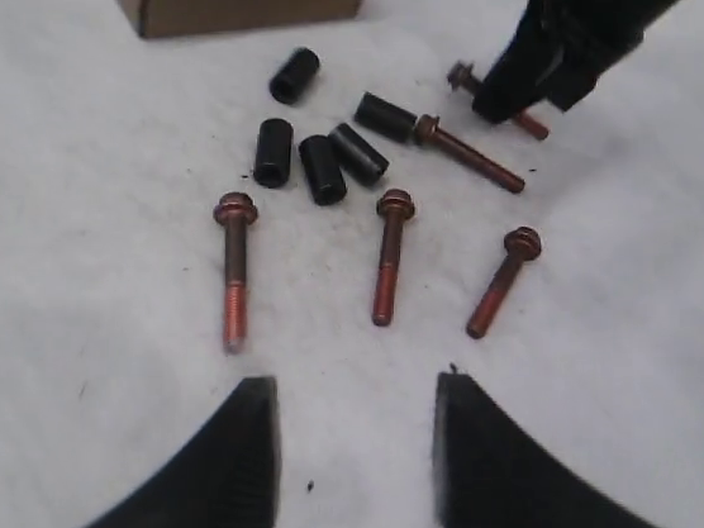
[request] What margin of depth does pixel 345,81 have over pixel 329,193?
Options: 6.2 centimetres | 10.4 centimetres
[reply] 6.2 centimetres
[request] depth from camera for pixel 338,474
Options: 14.4 centimetres | 8.5 centimetres | 24.3 centimetres
[reply] 24.3 centimetres
[request] Determine the distance from pixel 345,81 to pixel 329,193.
Options: 6.9 centimetres | 13.7 centimetres | 9.7 centimetres
[reply] 9.7 centimetres
[request] How far is pixel 380,190 from me, looking through this camera?
Options: 4.5 centimetres | 8.8 centimetres | 17.2 centimetres | 33.4 centimetres
[reply] 33.4 centimetres
